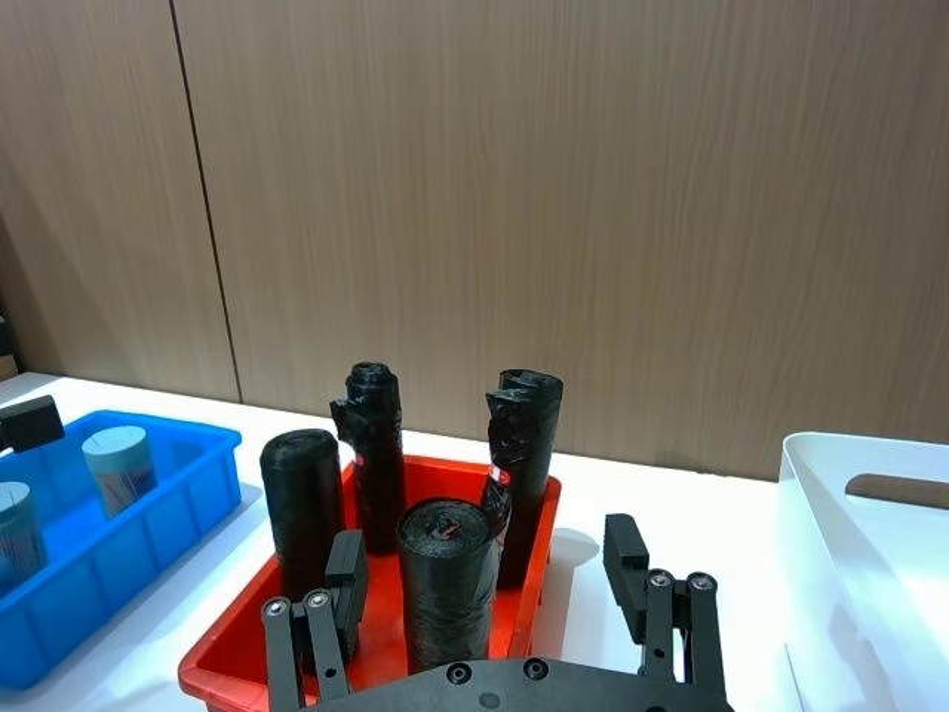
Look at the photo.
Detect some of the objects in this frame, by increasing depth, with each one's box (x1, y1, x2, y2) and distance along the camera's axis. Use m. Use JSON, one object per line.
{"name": "black plastic bag roll", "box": [399, 498, 497, 673], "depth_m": 0.254}
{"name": "black plastic bag roll", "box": [259, 429, 345, 602], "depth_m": 0.327}
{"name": "red plastic bin", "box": [178, 455, 561, 712], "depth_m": 0.328}
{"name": "blue plastic bin", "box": [0, 411, 242, 690], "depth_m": 0.407}
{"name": "black plastic bag roll", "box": [482, 369, 563, 587], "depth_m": 0.407}
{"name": "black plastic bag roll", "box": [331, 363, 405, 553], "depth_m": 0.439}
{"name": "white plastic bin", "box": [778, 433, 949, 712], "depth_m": 0.445}
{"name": "container with blue lid", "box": [82, 426, 157, 516], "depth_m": 0.492}

